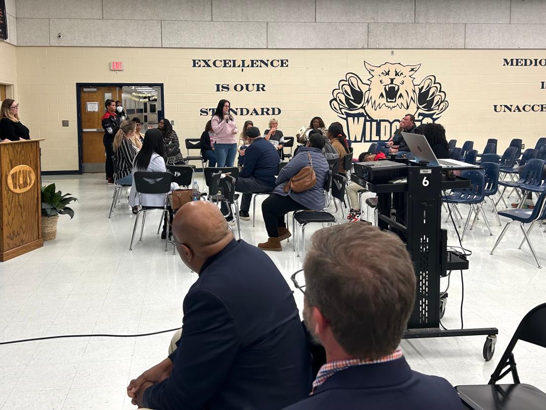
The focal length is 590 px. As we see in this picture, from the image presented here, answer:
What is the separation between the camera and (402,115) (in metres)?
12.9

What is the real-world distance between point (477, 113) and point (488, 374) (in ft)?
35.9

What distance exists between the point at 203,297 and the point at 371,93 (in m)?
11.6

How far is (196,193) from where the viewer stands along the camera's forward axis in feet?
17.4

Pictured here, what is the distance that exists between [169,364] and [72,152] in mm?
10841

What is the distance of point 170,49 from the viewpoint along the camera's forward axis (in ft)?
39.2

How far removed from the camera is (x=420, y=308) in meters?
3.24

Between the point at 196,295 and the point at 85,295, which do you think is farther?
the point at 85,295

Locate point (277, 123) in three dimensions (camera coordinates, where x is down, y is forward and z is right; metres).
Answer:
(-1.61, 11.57, 0.08)

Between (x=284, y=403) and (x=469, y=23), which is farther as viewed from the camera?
(x=469, y=23)

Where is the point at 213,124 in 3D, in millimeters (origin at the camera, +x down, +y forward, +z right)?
(-1391, 10101, -1017)

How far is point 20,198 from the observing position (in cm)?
535

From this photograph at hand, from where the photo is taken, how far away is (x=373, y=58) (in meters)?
12.6

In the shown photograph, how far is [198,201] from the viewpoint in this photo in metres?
1.97

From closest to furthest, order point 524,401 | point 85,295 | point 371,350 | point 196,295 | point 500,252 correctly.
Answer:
point 371,350 < point 196,295 < point 524,401 < point 85,295 < point 500,252

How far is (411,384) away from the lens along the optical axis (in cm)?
108

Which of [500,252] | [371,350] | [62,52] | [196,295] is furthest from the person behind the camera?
[62,52]

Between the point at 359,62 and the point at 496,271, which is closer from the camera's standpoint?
the point at 496,271

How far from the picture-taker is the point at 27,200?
549 cm

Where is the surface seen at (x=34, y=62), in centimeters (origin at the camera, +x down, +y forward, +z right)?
(-283, 1162, -472)

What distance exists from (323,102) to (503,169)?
4418mm

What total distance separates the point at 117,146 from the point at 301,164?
2.90 metres

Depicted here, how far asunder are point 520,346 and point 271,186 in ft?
12.4
